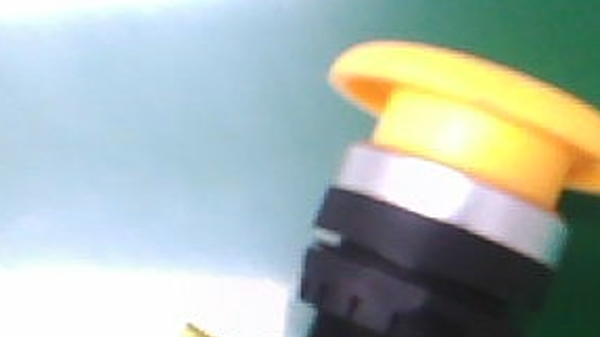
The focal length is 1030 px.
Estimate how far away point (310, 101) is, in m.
0.183
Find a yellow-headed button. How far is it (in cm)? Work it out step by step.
Position in the image: (458, 109)
Opposite edges: (468, 172), (506, 68)
Size in the image = √((506 - 468)² + (172 - 68)²) = 111 px
Actual size ≈ 1.2 cm
Distance = focal length · actual size / size in the image = 1030 · 1.2 / 111 = 11.1 cm
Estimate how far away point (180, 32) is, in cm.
18.6
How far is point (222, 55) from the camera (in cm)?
18.5
